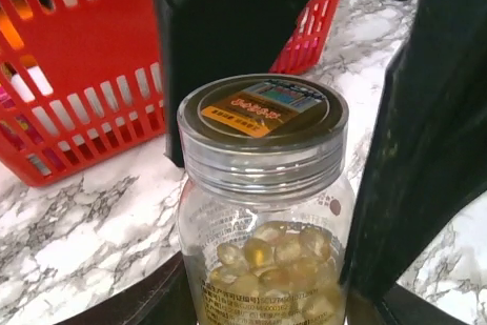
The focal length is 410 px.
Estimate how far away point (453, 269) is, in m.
0.419
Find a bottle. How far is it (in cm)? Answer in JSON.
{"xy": [266, 201], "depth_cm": 9.0}
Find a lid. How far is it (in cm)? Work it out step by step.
Location: (262, 135)
Endpoints: (181, 138), (345, 138)
Span in the image = 345 - 181 = 164 px
Physical span ≈ 3.6 cm
Distance = focal length × physical span / span in the image = 410 × 3.6 / 164 = 9.0 cm
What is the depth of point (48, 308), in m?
0.363
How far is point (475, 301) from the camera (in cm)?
40.2
